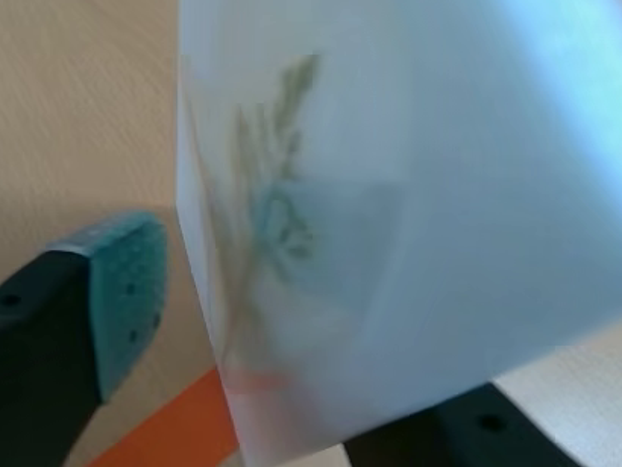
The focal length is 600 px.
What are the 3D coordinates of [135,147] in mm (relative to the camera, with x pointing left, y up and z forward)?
(56, 27, 185)

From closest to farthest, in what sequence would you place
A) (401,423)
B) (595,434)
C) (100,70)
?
1. (401,423)
2. (595,434)
3. (100,70)

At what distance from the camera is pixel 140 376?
0.157m

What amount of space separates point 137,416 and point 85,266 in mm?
72

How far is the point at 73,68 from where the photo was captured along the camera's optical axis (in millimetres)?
194

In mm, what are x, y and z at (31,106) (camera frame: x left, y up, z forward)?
(91, 41, 186)

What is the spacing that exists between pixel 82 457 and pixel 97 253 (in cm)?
7.4

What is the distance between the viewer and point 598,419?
0.570ft

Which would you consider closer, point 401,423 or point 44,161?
point 401,423

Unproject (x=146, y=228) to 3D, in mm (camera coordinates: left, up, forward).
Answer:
(34, 1, 121)

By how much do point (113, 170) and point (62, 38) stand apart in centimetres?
5.7

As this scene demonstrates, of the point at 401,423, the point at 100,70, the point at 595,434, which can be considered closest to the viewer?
the point at 401,423

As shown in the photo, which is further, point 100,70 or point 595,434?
point 100,70

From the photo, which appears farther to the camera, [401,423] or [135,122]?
[135,122]

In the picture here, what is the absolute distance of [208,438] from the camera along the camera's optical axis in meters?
0.154

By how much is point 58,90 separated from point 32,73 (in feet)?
0.037

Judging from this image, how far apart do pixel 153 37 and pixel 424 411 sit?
6.83 inches

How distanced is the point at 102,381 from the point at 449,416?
70 mm

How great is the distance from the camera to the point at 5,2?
0.660ft

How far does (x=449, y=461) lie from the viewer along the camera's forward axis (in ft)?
0.220

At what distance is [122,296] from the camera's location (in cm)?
11.3

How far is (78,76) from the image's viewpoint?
19.3cm

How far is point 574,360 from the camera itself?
180mm
